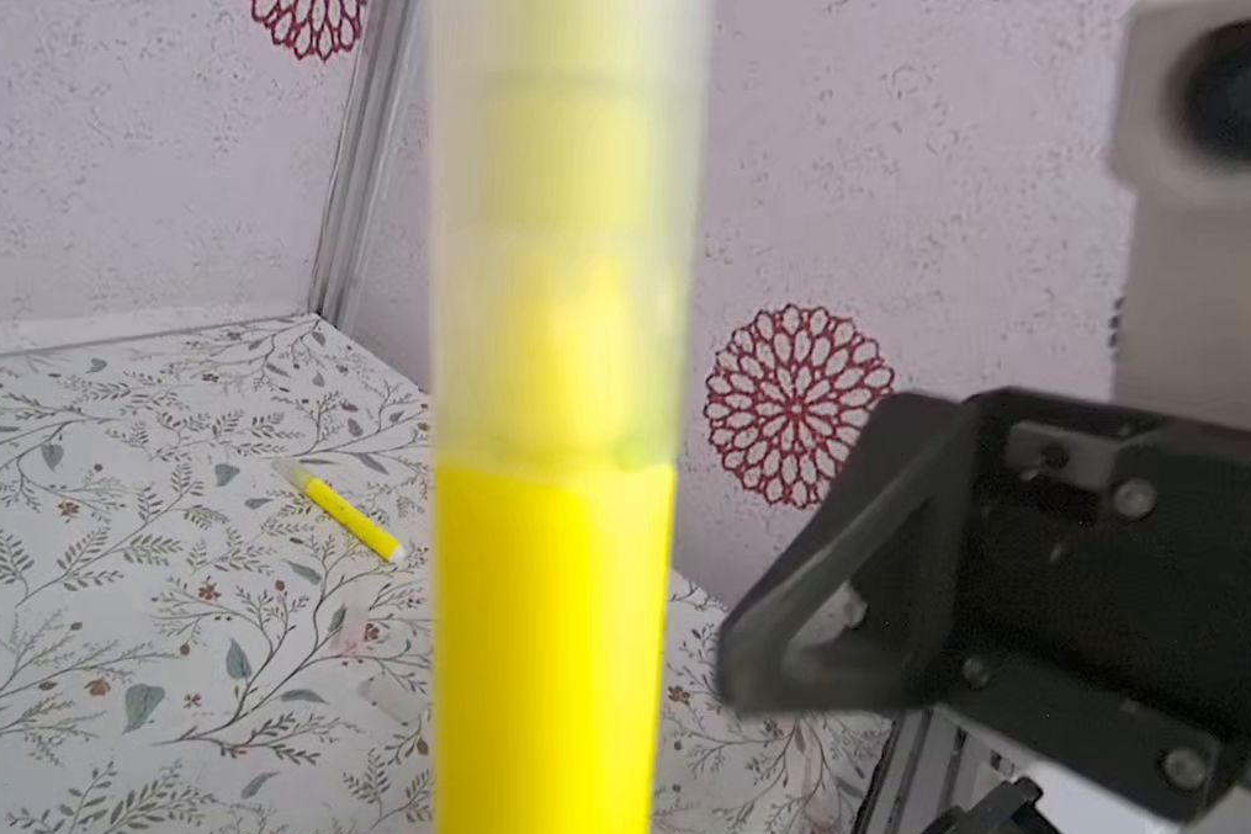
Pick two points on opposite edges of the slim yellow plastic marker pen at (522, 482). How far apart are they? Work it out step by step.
True size ≈ 1.5 cm
Endpoints: (435, 482), (672, 482)
Size in pixels = 672 - 435 = 237 px
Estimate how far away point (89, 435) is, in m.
0.630
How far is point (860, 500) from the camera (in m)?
0.160
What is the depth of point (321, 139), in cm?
87.7
